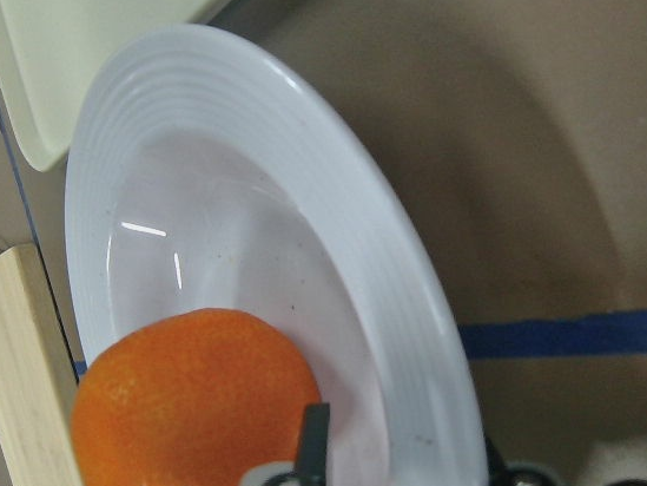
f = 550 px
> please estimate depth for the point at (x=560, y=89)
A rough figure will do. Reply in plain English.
The scene depth at the point at (x=560, y=89) is 12 centimeters.
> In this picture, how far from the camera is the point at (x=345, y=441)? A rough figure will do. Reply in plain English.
From where the picture was taken, the point at (x=345, y=441) is about 19 centimeters away.
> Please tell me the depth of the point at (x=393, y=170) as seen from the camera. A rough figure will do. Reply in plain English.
In this image, the depth of the point at (x=393, y=170) is roughly 15 centimeters.
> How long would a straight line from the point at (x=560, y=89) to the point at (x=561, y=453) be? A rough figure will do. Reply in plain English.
Measured in 3D, the distance from the point at (x=560, y=89) to the point at (x=561, y=453) is 9 centimeters.
